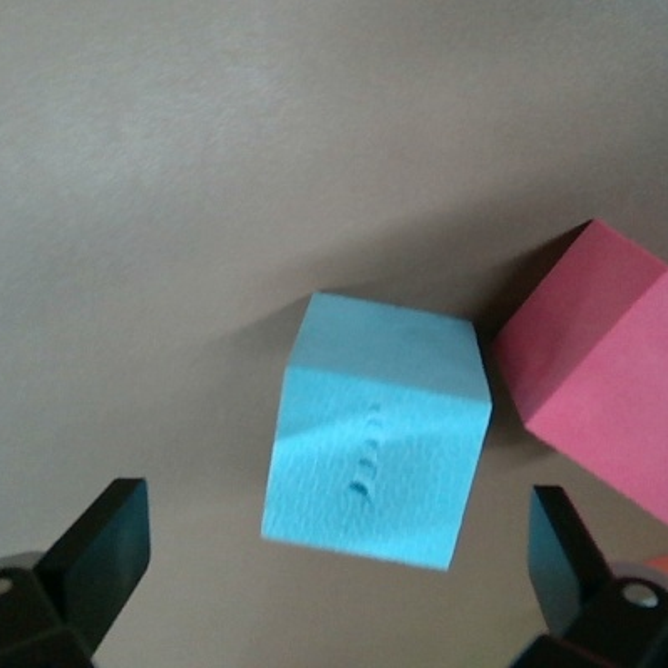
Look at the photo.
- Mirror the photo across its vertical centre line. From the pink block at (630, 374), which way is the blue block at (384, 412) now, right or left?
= right
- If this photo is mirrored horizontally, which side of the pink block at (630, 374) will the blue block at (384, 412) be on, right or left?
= right
